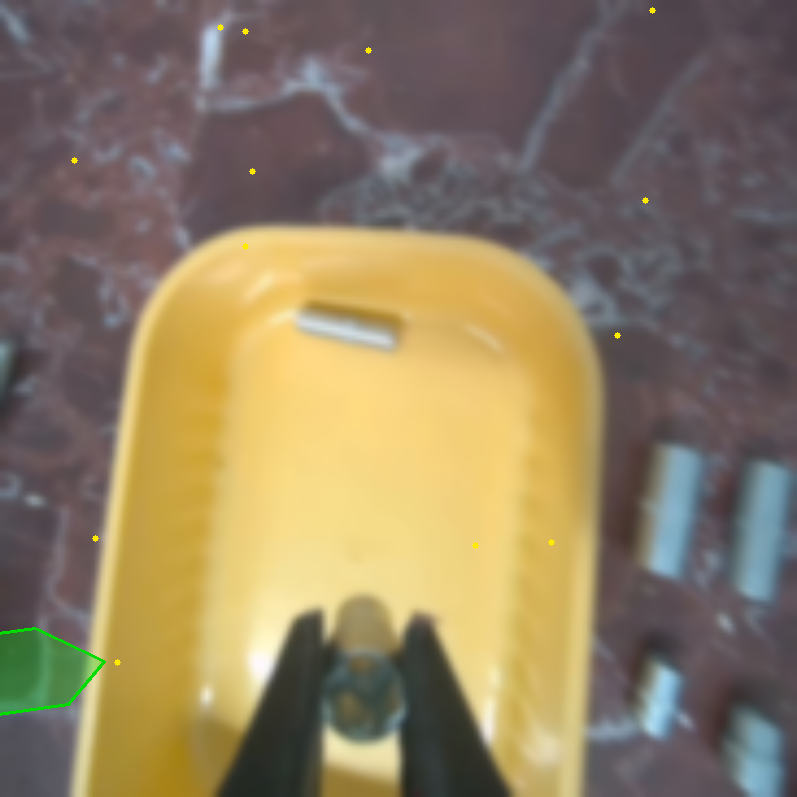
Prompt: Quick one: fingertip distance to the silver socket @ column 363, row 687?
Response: 0.016 m.

